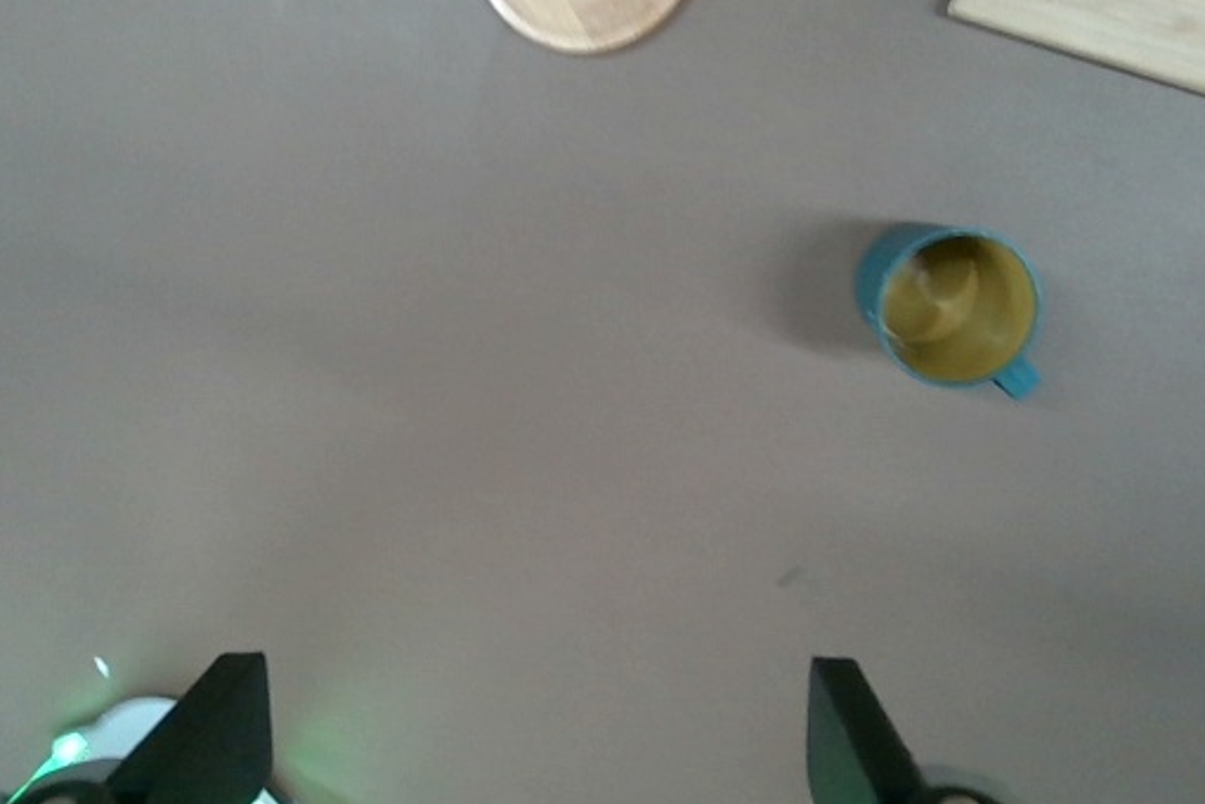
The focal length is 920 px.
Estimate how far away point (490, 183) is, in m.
0.581
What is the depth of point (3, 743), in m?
0.721
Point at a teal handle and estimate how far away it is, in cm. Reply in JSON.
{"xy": [1021, 388], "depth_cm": 55.2}
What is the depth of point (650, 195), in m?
0.571
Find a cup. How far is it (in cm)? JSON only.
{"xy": [948, 294], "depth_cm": 55.6}
